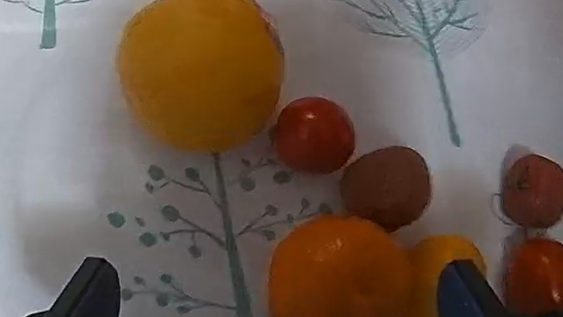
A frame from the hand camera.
In top-left-origin pixel coordinates, would checking whether the y of the orange at [338, 286] exceeds the y of the red tomato at [312, 135] return true? yes
If something is placed just left of the red tomato at [312, 135] in the picture, is it on the side of the red tomato at [312, 135] that faces the large yellow-orange fruit at [201, 56]? yes
Suppose the brown fruit at [387, 181] and the large yellow-orange fruit at [201, 56] trade spots. Would the brown fruit at [387, 181] then be the one farther right in the image? no
Which half of the picture would contain the brown fruit at [387, 181], left or right, after a flip that keeps the top and bottom edges where they are? left
